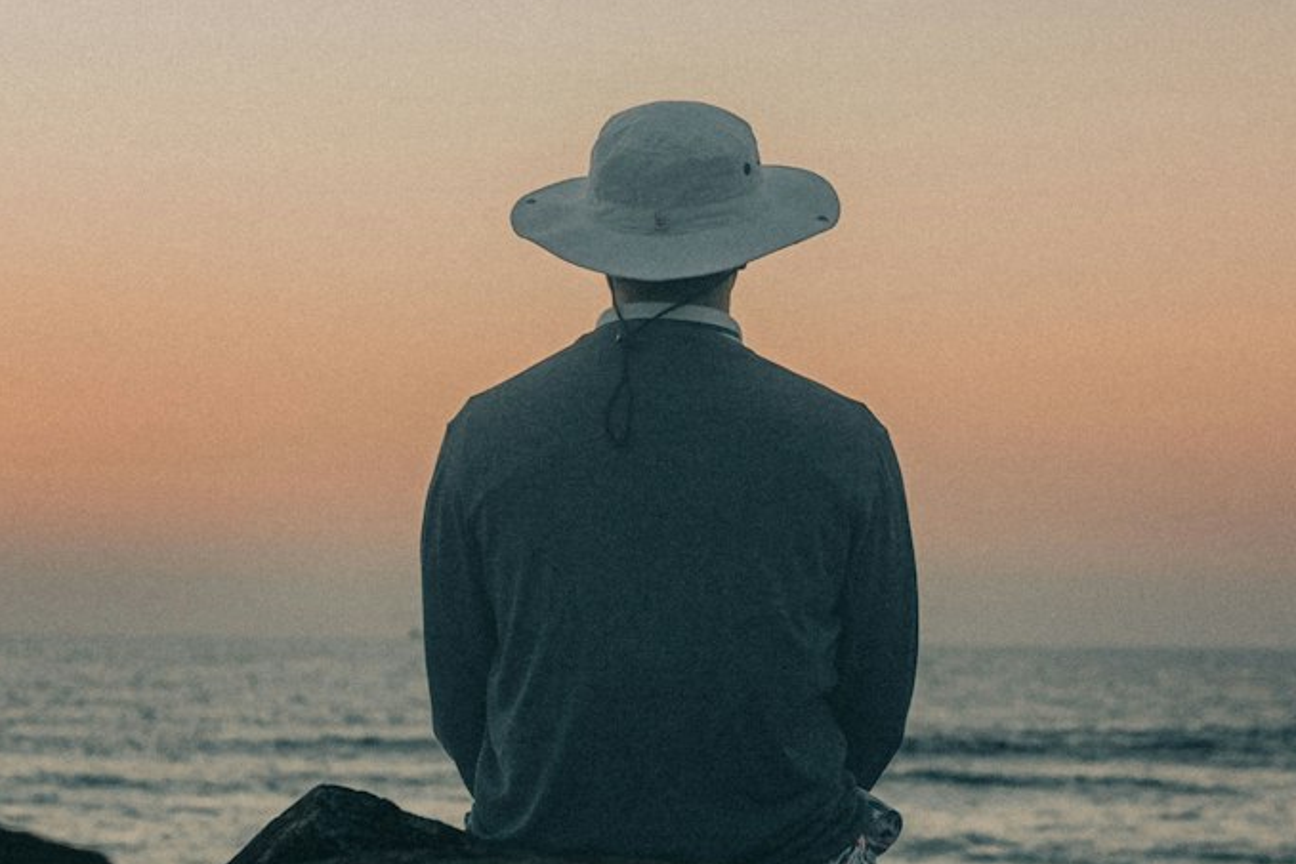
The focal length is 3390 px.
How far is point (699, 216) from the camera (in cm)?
397.8
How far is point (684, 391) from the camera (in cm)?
379.9
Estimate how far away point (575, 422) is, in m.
3.784
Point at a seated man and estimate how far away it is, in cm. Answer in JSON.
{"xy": [670, 542], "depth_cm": 374.1}
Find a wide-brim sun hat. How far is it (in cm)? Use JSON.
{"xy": [676, 199], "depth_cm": 399.1}
